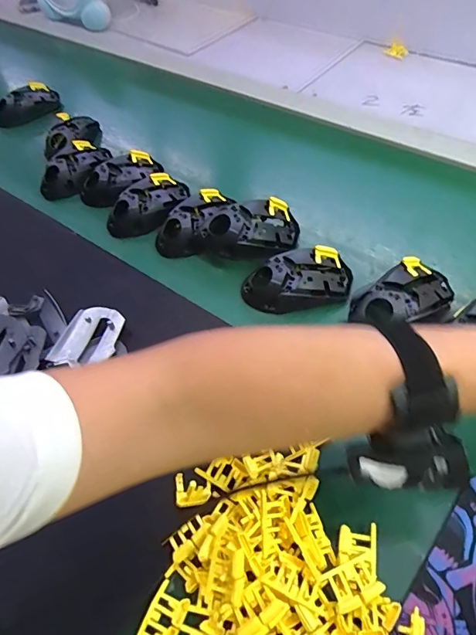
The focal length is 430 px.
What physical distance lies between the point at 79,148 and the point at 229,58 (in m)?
0.519

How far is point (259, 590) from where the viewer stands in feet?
0.983

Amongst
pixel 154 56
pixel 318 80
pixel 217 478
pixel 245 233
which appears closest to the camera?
pixel 217 478

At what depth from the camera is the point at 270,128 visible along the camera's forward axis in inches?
40.06

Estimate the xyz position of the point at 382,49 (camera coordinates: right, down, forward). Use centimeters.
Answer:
(26.6, -49.4, 79.5)

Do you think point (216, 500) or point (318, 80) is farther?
point (318, 80)

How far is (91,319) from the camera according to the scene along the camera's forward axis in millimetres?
453

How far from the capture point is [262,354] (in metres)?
0.234

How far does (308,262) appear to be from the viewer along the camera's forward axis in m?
0.469

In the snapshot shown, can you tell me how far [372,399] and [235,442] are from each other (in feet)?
0.264

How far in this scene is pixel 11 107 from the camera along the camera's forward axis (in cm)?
74.9

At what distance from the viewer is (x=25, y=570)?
1.276 ft

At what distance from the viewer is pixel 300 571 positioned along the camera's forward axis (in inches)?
11.93

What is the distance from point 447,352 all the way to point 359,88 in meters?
0.654

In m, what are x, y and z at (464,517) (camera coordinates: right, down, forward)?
(0.170, 0.150, 0.323)

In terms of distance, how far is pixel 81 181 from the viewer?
61.6 centimetres

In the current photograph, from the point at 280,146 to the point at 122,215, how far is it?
25.35 inches

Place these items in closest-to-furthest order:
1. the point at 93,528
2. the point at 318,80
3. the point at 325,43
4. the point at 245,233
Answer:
1. the point at 93,528
2. the point at 245,233
3. the point at 318,80
4. the point at 325,43

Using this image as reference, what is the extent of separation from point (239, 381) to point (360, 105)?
657mm

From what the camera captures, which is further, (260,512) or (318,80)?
(318,80)

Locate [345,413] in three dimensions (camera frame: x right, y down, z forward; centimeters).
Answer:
(6.1, 5.5, 24.5)

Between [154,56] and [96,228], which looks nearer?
[96,228]

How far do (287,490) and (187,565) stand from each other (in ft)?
0.304
